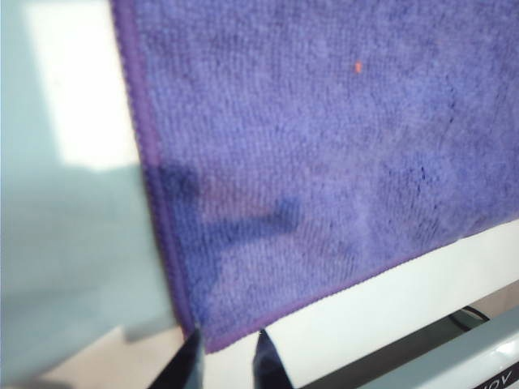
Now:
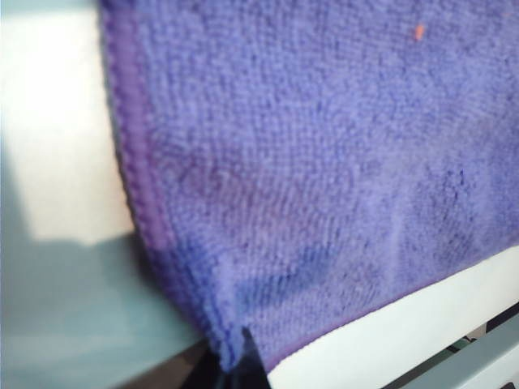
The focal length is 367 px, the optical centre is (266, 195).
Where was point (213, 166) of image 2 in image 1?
[203, 173]
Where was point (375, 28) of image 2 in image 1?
[320, 69]
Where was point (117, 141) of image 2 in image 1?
[140, 158]
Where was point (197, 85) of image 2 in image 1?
[188, 122]
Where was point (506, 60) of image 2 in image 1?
[446, 76]
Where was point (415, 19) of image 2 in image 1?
[354, 57]
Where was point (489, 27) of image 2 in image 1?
[425, 54]
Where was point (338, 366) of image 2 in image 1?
[326, 330]
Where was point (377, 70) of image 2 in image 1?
[325, 98]
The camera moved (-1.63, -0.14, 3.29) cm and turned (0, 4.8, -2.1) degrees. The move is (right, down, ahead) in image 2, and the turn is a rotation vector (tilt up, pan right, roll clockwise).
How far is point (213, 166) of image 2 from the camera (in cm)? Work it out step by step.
In image 1: (203, 173)
Lens distortion: small
With the camera's turn undone = (203, 173) rotated by (0, -4.8, 2.1) degrees = (172, 170)
Shift in x = 172 - 213 = -41 px
Pixels from centre = 172 - 266 = -94 px
Depth = (focal length × move right - pixels from centre × move ahead) / shift = (367 × (-1.63) - (-94) × 3.29) / (-41) = (-598.21 - (-309.26)) / (-41) = -288.95 / (-41) = 7.0 cm
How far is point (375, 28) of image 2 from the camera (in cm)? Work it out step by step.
In image 1: (320, 69)
Lens distortion: small
With the camera's turn undone = (320, 69) rotated by (0, -4.8, 2.1) degrees = (293, 72)
Shift in x = 293 - 375 = -82 px
Pixels from centre = 293 - 266 = 27 px
Depth = (focal length × move right - pixels from centre × move ahead) / shift = (367 × (-1.63) - 27 × 3.29) / (-82) = (-598.21 - 88.83) / (-82) = -687.04 / (-82) = 8.4 cm
